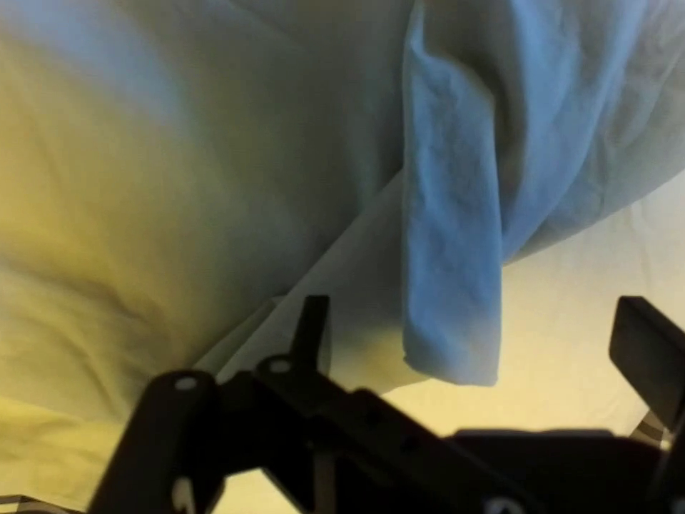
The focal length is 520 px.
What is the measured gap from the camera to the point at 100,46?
0.167m

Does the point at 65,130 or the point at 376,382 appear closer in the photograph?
the point at 65,130

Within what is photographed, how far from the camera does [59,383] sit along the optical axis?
7.47 inches

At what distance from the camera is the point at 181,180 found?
18.0 centimetres

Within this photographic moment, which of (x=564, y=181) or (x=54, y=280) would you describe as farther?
(x=564, y=181)

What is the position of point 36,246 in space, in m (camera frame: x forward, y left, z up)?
(0.175, 0.099, 0.003)

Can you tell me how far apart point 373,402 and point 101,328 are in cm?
13.0

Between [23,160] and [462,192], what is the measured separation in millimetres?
139

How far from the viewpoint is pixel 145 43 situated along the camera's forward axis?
6.71 inches

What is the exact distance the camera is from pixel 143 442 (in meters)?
0.092

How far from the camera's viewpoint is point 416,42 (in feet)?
0.570

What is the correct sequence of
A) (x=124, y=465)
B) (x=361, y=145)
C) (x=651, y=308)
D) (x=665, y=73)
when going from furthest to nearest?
(x=665, y=73), (x=361, y=145), (x=651, y=308), (x=124, y=465)

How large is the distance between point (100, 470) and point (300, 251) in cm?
11.9

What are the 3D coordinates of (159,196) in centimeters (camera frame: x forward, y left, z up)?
(17.9, 6.1, 2.0)

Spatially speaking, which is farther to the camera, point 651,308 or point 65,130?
point 65,130

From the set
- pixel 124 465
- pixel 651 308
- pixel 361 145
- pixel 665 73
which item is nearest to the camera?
pixel 124 465

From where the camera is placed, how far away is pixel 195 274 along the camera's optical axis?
0.188 metres

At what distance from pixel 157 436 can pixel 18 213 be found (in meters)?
0.115

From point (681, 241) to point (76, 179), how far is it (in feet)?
0.926

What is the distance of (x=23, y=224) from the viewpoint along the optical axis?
17.3 cm

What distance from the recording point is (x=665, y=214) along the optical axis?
0.257 metres

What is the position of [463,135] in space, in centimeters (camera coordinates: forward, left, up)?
(17.1, -4.0, 4.0)

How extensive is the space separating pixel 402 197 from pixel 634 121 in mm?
113
